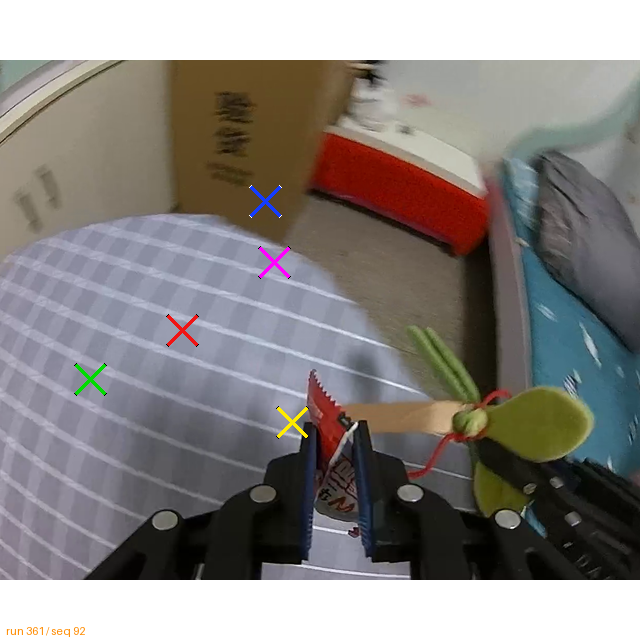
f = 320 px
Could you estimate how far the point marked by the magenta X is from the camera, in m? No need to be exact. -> 0.30 metres
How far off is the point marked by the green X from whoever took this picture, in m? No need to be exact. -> 0.21 metres
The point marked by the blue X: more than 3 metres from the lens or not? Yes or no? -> no
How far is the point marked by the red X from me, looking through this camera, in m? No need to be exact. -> 0.25 metres
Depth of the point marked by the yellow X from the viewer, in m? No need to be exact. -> 0.24 metres
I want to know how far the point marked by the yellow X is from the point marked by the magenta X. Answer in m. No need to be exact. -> 0.15 metres
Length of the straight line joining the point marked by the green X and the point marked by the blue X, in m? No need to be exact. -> 0.91 metres
